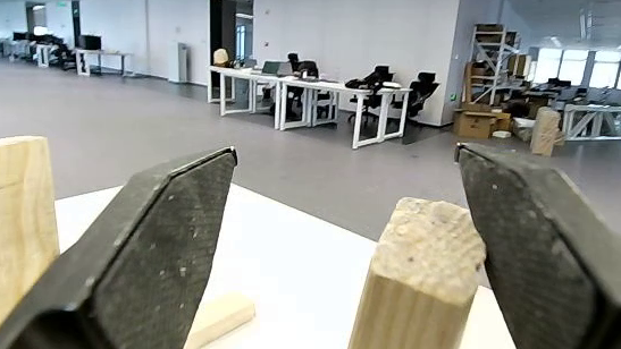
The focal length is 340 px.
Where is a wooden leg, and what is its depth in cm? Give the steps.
Position in the image: (420, 289)
Edge pixels: (364, 285), (468, 313)
Size in pixels = √((468 - 364)² + (313 - 285)²) = 108 px
True size ≈ 2.3 cm
Depth = focal length × true size / size in pixels = 340 × 2.3 / 108 = 7.2 cm
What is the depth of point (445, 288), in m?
0.07
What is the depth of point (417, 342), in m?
0.08
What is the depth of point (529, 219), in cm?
6.6
